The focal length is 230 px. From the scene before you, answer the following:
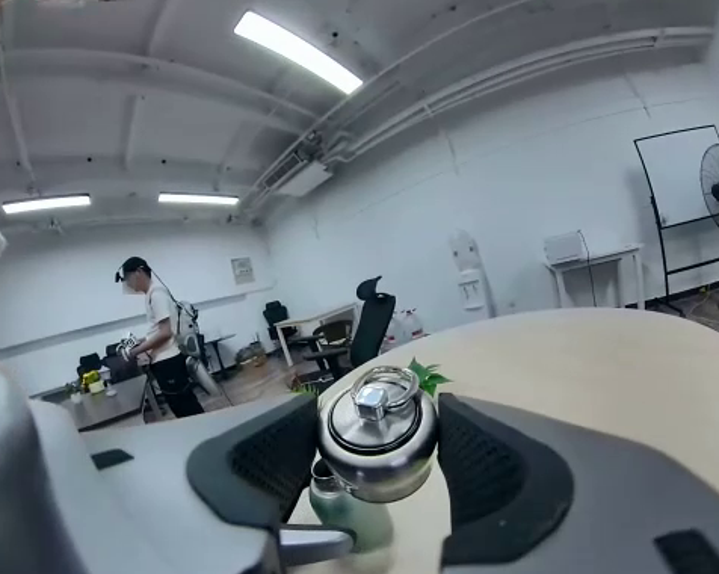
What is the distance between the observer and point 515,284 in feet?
7.27

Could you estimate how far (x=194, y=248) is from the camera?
380.2 cm

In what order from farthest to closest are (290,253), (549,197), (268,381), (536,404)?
(290,253) → (268,381) → (549,197) → (536,404)

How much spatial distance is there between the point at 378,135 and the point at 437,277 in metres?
1.91

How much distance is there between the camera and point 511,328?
68.0 centimetres

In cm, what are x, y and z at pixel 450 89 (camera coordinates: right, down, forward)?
(88.5, -200.3, 175.7)

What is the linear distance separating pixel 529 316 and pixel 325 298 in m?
3.57

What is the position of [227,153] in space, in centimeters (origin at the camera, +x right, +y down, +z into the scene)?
(-197.6, -194.6, 285.8)

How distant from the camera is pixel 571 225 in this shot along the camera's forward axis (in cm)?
174.9

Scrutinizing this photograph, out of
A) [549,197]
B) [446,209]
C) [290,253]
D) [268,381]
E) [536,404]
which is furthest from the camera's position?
[290,253]

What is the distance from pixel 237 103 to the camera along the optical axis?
6.562ft

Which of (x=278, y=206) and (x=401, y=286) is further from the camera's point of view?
(x=278, y=206)

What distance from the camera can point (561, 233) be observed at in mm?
1831

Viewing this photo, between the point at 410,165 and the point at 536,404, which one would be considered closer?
the point at 536,404

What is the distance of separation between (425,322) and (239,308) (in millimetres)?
3583

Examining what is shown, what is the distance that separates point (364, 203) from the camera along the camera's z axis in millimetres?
3273

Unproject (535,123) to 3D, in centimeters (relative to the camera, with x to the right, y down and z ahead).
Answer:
(188.8, -180.8, 174.2)

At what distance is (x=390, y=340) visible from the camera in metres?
2.86

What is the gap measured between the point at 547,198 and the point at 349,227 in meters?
2.69

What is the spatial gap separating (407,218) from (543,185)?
167.5cm

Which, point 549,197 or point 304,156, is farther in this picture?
point 304,156

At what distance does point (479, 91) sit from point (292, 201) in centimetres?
360.0

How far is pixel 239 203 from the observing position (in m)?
3.87
